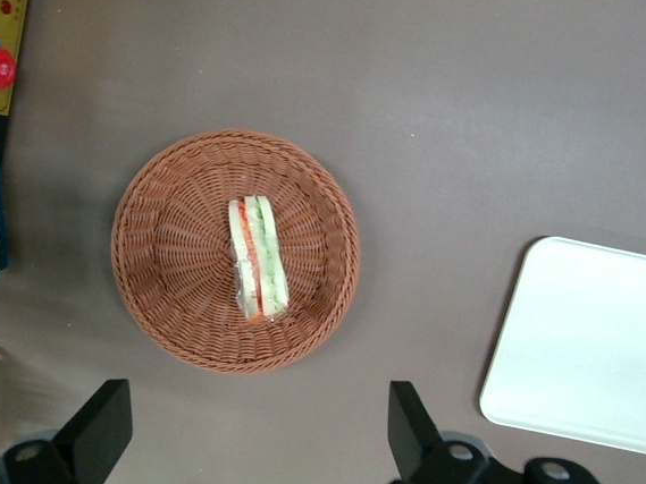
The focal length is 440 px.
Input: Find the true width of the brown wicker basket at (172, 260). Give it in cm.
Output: 28.9 centimetres.
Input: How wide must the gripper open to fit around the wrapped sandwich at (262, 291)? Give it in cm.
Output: 4.9 centimetres.
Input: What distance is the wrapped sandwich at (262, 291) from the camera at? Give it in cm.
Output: 46.6 centimetres.
